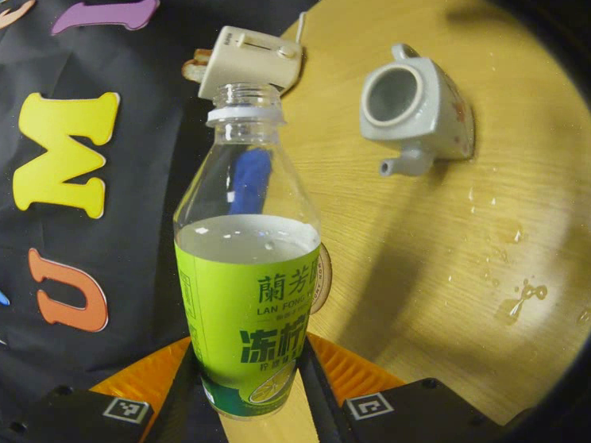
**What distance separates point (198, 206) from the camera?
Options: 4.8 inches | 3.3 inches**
3.3 inches

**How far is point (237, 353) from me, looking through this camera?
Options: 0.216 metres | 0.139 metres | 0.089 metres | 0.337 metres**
0.089 metres

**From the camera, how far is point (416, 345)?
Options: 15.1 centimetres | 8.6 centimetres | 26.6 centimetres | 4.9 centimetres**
15.1 centimetres

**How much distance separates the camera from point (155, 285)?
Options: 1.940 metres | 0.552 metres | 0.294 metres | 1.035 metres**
0.552 metres

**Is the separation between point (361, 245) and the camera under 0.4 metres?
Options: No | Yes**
Yes

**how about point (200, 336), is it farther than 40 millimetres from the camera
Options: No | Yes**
Yes

